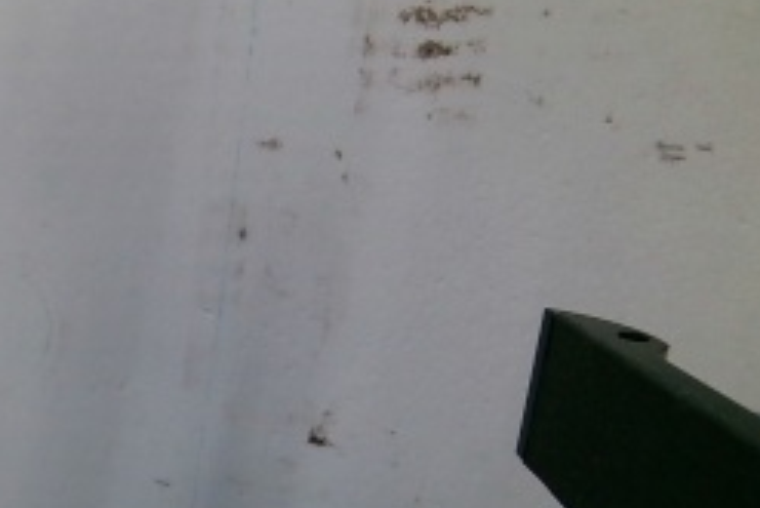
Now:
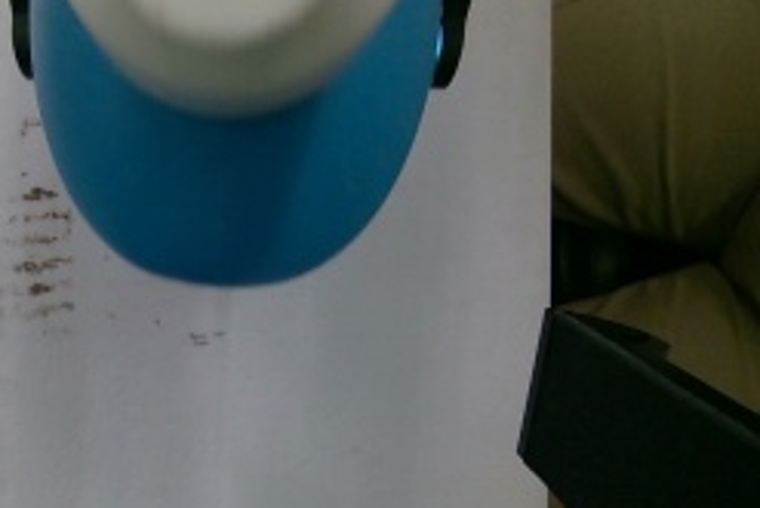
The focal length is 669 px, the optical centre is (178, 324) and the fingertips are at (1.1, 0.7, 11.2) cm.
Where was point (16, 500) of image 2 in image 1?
[341, 353]
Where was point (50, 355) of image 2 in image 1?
[432, 149]
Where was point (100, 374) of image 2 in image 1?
[503, 185]
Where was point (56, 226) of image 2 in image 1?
out of view
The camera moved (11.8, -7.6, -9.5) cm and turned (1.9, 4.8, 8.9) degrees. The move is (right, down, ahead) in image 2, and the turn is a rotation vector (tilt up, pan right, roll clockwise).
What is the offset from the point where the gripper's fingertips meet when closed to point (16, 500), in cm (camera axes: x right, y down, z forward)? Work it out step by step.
Match in image 1: (341, 353)
Lens distortion: small
Without the rotation = (341, 353) rotated by (-1.9, -4.8, -8.9) degrees = (287, 354)
Parallax in x = 287 - 16 = 271 px
Pixels from centre = 287 - 178 = 109 px
Depth = (focal length · move right - pixels from centre · move ahead) / parallax = (669 · 11.8 - 109 · (-9.5)) / 271 = (7894.2 - (-1035.5)) / 271 = 8929.7 / 271 = 33.0 cm
Right of the camera = (x - centre x) · depth / focal length = (16 - 178) · 33.0 / 669 = -8.0 cm
Down from the camera = (y - centre y) · depth / focal length = (500 - 324) · 33.0 / 669 = 8.7 cm
From the fingertips = (right, down, depth) - fingertips = (-8.0, 8.7, 33.0) - (1.1, 0.7, 11.2) = (-9.1, 8.0, 21.8) cm
Would closing now pinch that exact spot? no
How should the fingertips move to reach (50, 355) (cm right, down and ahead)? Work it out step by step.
Match in image 1: (432, 149)
Lens distortion: small
Without the rotation = (432, 149) rotated by (-1.9, -4.8, -8.9) degrees = (341, 145)
Parallax in x = 341 - 50 = 291 px
Pixels from centre = 341 - 178 = 163 px
Depth = (focal length · move right - pixels from centre · move ahead) / parallax = (669 · 11.8 - 163 · (-9.5)) / 291 = (7894.2 - (-1548.5)) / 291 = 9442.7 / 291 = 32.4 cm
Right of the camera = (x - centre x) · depth / focal length = (50 - 178) · 32.4 / 669 = -6.2 cm
Down from the camera = (y - centre y) · depth / focal length = (355 - 324) · 32.4 / 669 = 1.5 cm
From the fingertips = (right, down, depth) - fingertips = (-6.2, 1.5, 32.4) - (1.1, 0.7, 11.2) = (-7.3, 0.8, 21.2) cm
Would closing now pinch that exact spot? no
